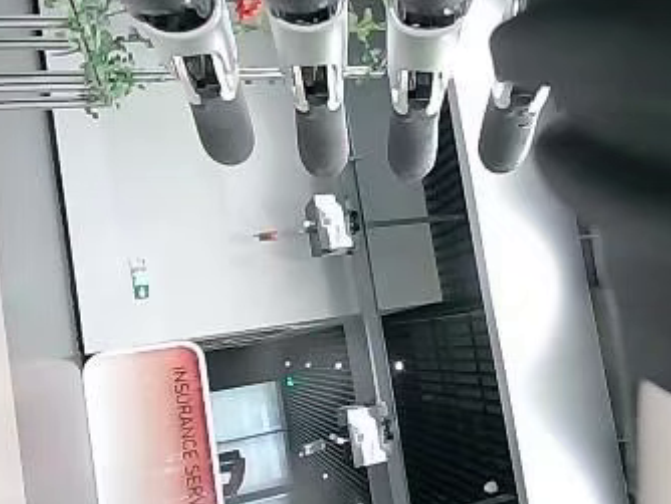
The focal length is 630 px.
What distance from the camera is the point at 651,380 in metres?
0.072

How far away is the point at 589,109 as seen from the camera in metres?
0.065

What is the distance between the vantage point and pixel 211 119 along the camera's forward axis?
0.171 meters

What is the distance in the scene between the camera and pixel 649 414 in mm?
74

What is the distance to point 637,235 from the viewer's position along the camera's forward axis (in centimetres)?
6.6

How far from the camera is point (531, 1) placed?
66 mm

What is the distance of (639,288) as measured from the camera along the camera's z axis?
0.069 metres
